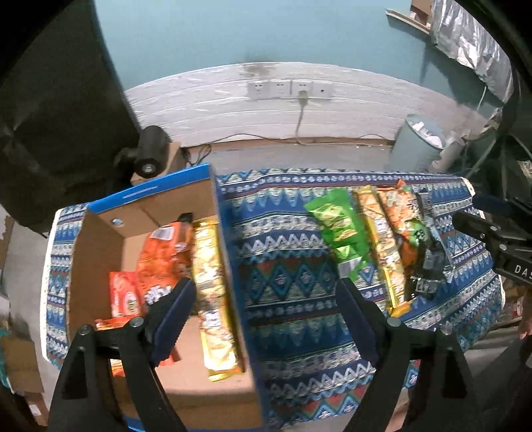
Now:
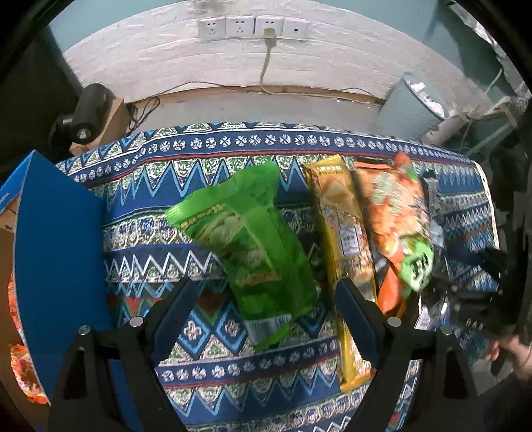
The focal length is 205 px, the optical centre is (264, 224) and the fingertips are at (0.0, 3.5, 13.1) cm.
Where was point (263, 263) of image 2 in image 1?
[350, 225]
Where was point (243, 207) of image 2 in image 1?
[340, 203]
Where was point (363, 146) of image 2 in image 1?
[381, 179]
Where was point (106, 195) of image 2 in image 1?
[232, 206]
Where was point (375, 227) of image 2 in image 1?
[391, 218]
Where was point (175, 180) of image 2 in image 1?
[287, 198]
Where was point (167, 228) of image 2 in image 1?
[288, 222]
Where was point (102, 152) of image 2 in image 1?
[224, 178]
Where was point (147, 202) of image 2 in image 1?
[273, 208]
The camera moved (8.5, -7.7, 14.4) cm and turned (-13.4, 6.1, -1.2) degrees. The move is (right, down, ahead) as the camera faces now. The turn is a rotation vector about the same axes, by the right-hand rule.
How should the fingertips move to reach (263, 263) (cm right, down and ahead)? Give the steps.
Same point in image 1: (350, 225)
Lens distortion: small
With the camera's turn undone = (350, 225) rotated by (13.4, -6.1, 1.2) degrees = (328, 179)
Shift in y = 179 − 263 = -84 px
Pixels from centre = 179 − 224 = -45 px
Depth = (focal length × move down − pixels from centre × move ahead) ÷ shift = (205 × (-7.7) − (-45) × 14.4) ÷ (-84) = (-1578.5 − (-648)) ÷ (-84) = -930.5 ÷ (-84) = 11.1 cm
Right of the camera = (x − centre x) × depth ÷ focal length = (263 − 264) × 11.1 ÷ 205 = -0.1 cm
Down from the camera = (y − centre y) × depth ÷ focal length = (263 − 224) × 11.1 ÷ 205 = 2.1 cm
From the fingertips = (right, down, depth) − fingertips = (-0.1, 2.1, 11.1) − (0.0, 3.5, 13.1) = (-0.1, -1.4, -2.0) cm
Between the fingers? maybe
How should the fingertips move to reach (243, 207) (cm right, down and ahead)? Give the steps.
Same point in image 1: (340, 203)
Lens distortion: too large to triangulate
Estimated depth ≈ 11.4 cm
Right of the camera = (x − centre x) × depth ÷ focal length = (243 − 264) × 11.4 ÷ 205 = -1.2 cm
Down from the camera = (y − centre y) × depth ÷ focal length = (207 − 224) × 11.4 ÷ 205 = -0.9 cm
From the fingertips = (right, down, depth) − fingertips = (-1.2, -0.9, 11.4) − (0.0, 3.5, 13.1) = (-1.2, -4.4, -1.7) cm
Between the fingers? no
